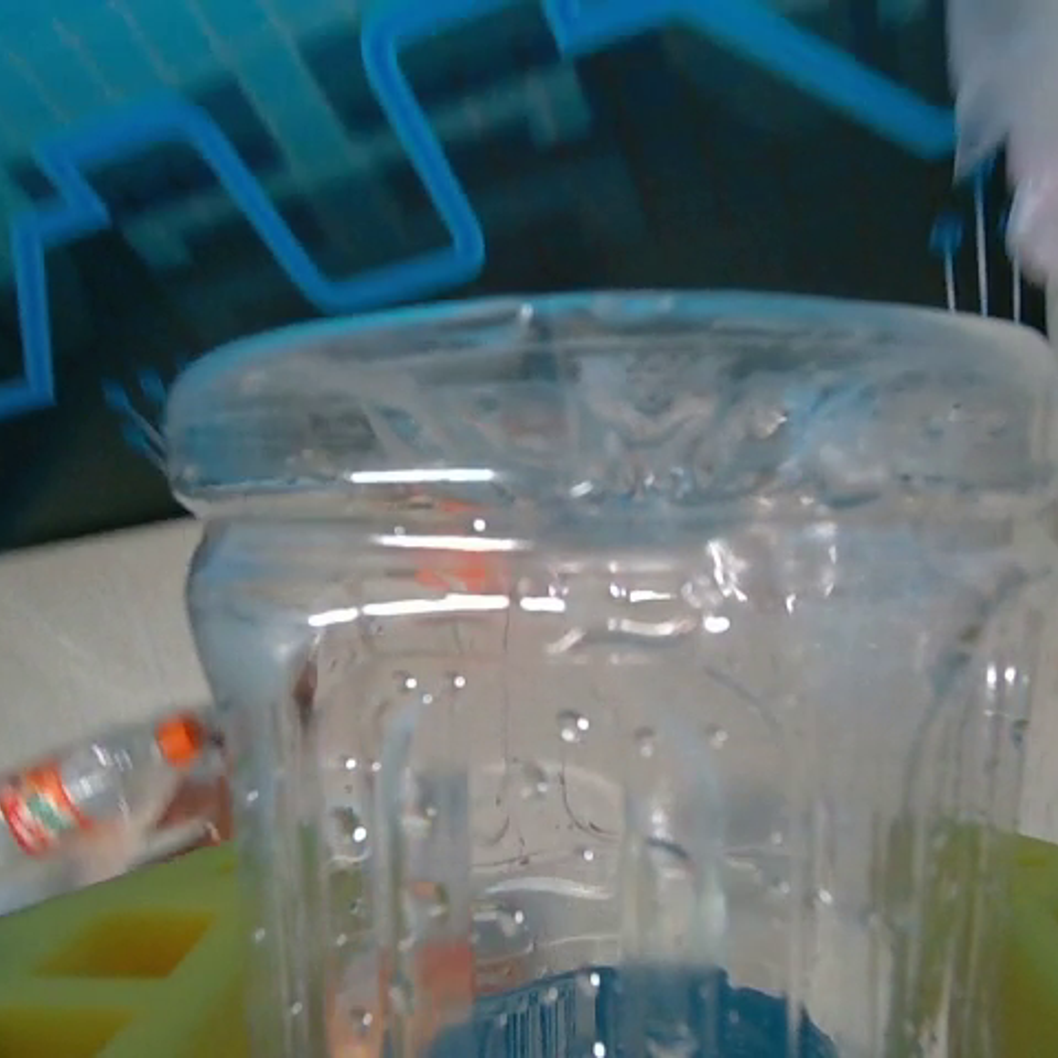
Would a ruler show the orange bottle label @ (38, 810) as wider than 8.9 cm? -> no
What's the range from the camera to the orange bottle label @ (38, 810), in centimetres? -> 51.1 cm
